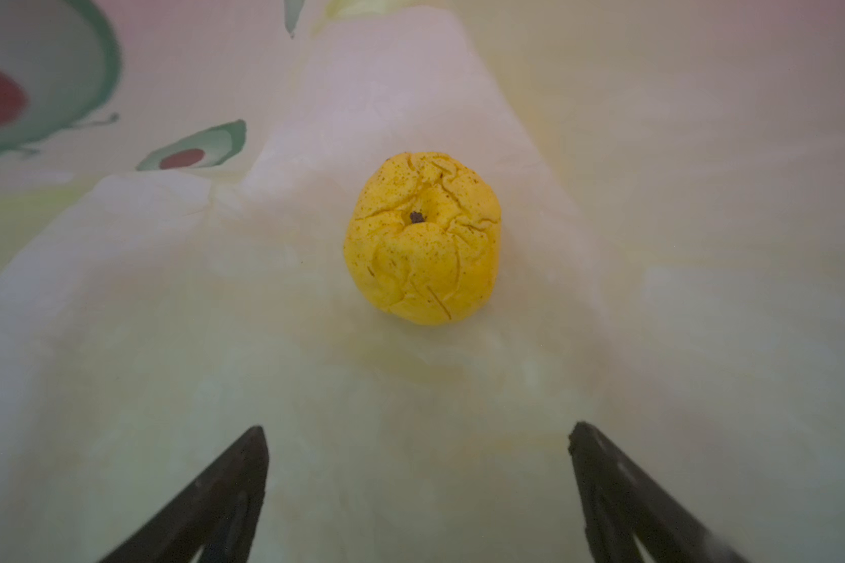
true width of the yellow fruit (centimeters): 6.5
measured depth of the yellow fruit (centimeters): 13.2
